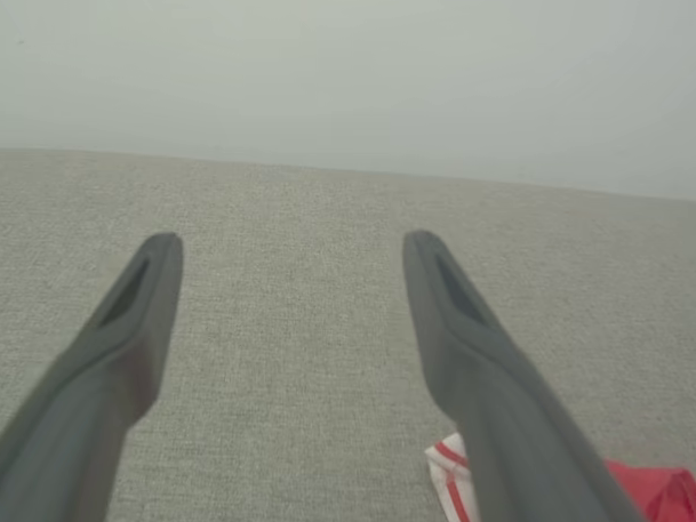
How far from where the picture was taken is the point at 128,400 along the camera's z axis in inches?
3.06

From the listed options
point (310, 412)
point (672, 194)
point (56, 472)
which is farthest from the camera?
point (672, 194)

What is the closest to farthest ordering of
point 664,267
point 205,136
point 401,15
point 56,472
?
point 56,472 < point 664,267 < point 401,15 < point 205,136

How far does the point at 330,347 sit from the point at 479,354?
0.221m

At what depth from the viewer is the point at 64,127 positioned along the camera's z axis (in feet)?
2.028

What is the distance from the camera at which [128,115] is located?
2.007ft

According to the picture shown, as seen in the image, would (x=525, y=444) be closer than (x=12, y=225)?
Yes

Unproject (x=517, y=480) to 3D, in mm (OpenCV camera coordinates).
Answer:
(19, 25, 67)

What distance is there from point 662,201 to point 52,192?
500 millimetres

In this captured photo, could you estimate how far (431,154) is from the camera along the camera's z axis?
65.4 centimetres

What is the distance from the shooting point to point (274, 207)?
413 millimetres

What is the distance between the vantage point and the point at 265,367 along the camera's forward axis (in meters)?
0.281

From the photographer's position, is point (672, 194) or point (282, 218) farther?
point (672, 194)

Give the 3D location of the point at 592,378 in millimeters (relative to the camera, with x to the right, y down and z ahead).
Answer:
(126, 60, 302)

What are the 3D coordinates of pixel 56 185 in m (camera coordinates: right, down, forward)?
(-0.220, -0.057, 0.407)

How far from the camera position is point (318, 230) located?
0.392m

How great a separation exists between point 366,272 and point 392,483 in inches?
5.52

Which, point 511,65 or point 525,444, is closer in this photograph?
point 525,444

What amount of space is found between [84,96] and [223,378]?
0.469 m

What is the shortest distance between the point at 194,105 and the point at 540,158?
0.404m

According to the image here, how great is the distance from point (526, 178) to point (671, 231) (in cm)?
24.6

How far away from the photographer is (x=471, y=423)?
0.258 ft

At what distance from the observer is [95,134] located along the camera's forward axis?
24.56 inches
